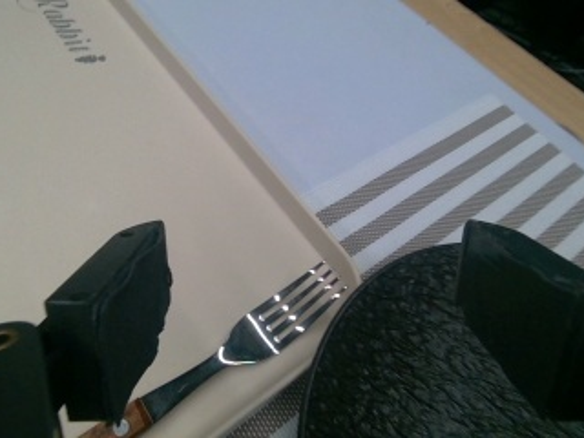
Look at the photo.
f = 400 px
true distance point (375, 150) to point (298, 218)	3.4 inches
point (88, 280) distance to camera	2.7 inches
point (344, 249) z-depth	9.1 inches
